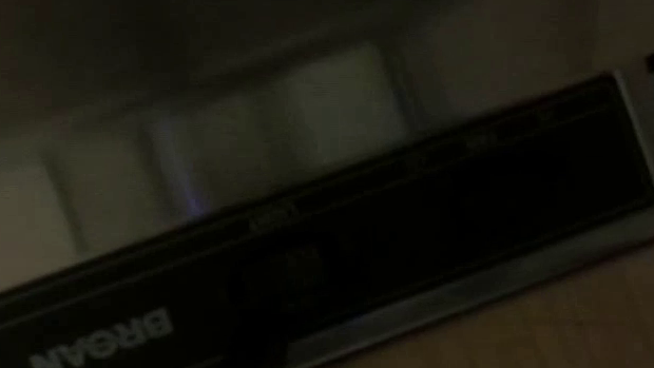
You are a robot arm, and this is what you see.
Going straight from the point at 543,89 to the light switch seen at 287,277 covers 6.7 cm.
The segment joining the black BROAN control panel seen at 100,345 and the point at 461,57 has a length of 9.5 cm.
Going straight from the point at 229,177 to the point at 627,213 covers 8.4 cm.
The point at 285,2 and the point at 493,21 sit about 4.3 cm from each other.
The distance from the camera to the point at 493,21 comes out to 16.4 cm.
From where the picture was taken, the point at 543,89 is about 16.4 cm away.
